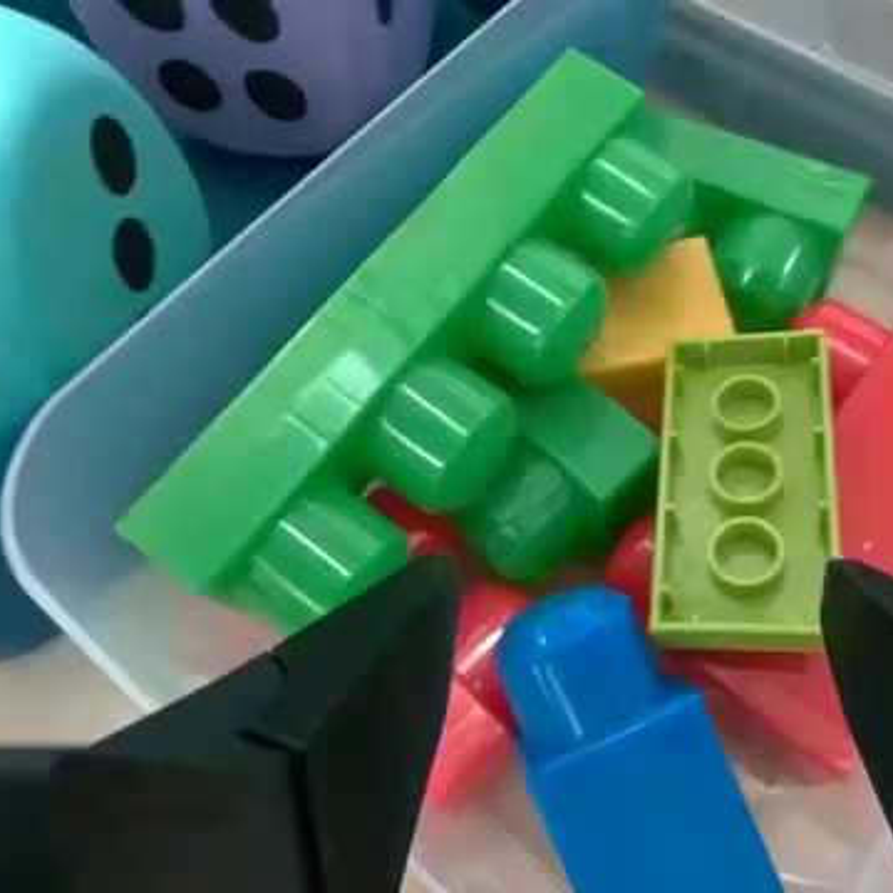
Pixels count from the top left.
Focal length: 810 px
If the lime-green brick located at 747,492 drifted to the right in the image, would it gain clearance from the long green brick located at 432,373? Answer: Yes.
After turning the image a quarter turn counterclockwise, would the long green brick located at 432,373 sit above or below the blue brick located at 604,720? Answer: Below.
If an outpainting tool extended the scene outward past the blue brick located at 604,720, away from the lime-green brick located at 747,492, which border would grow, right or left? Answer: Left.
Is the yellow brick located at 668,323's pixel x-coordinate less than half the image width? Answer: No.
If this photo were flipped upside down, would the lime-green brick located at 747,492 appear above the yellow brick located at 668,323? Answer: Yes.
